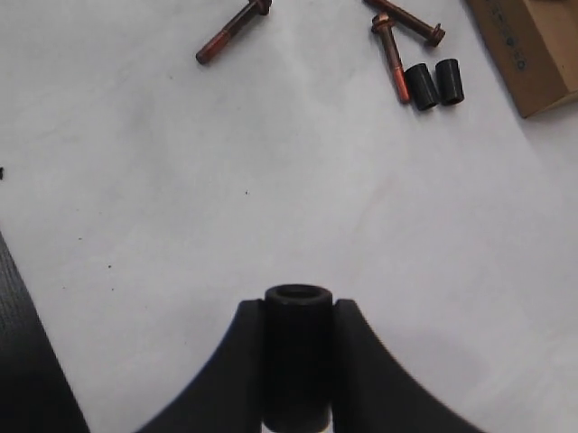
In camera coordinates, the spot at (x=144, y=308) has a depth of 11.1 inches.
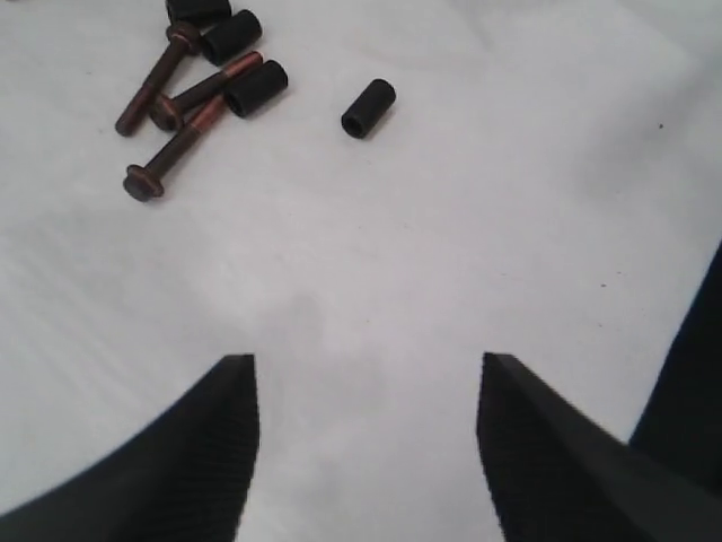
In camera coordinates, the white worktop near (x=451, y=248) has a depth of 11.5 inches.
